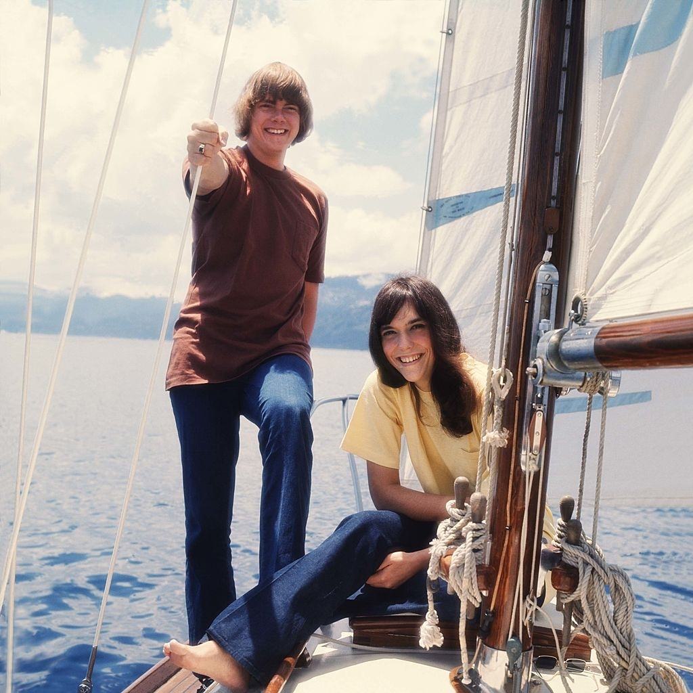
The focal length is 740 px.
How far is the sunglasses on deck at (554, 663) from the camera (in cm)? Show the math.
Opposite edges: (533, 662), (586, 665)
True size ≈ 10.0 cm
Apparent size = √((586 − 533)² + (665 − 662)²) = 53 px
Depth = focal length × true size ÷ apparent size = 740 × 10.0 ÷ 53 = 139.6 cm
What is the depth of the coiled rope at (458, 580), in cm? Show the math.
Opposite edges: (485, 520), (465, 684)
True size ≈ 26.9 cm
Apparent size = √((485 − 465)² + (684 − 520)²) = 165 px
Depth = focal length × true size ÷ apparent size = 740 × 26.9 ÷ 165 = 120.6 cm
